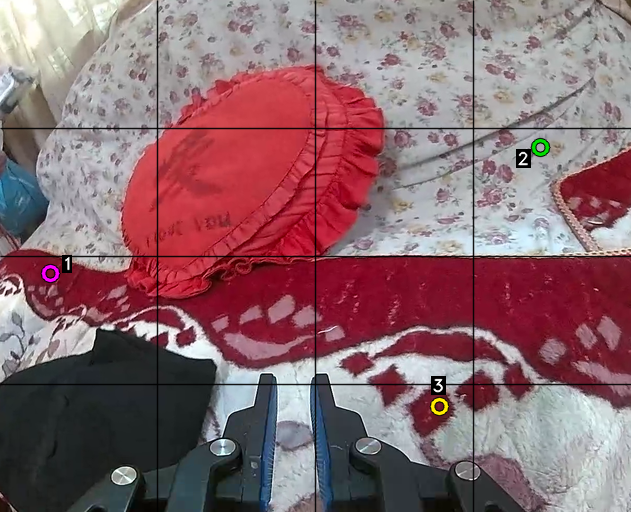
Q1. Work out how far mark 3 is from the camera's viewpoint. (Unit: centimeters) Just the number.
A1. 16.1

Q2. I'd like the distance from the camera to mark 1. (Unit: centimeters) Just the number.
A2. 49.0

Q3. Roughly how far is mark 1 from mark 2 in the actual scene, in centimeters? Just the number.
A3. 88.7

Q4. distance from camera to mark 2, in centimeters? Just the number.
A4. 36.4

